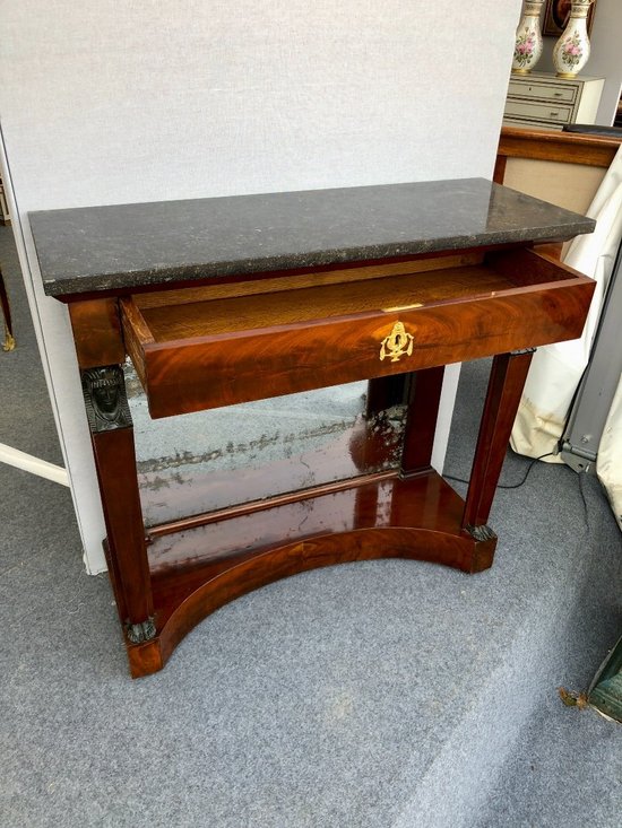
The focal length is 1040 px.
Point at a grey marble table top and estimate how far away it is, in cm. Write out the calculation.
Location: (283, 233)
Opposite edges: (39, 251), (590, 219)
Apparent size = sqrt((590 - 39)**2 + (251 - 219)**2) = 552 px
Physical size ~ 93.2 cm
Distance = focal length * physical size / apparent size = 1040 * 93.2 / 552 = 175.6 cm
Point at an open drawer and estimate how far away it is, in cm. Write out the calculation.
Location: (344, 327)
Opposite edges: (130, 354), (592, 289)
Apparent size = sqrt((592 - 130)**2 + (354 - 289)**2) = 467 px
Physical size ~ 77.2 cm
Distance = focal length * physical size / apparent size = 1040 * 77.2 / 467 = 171.9 cm
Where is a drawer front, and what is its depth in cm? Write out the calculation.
Location: (351, 348)
Opposite edges: (144, 382), (588, 304)
Apparent size = sqrt((588 - 144)**2 + (382 - 304)**2) = 451 px
Physical size ~ 71.8 cm
Distance = focal length * physical size / apparent size = 1040 * 71.8 / 451 = 165.6 cm
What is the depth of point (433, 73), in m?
2.010
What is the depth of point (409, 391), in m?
2.345
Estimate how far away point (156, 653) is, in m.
1.935
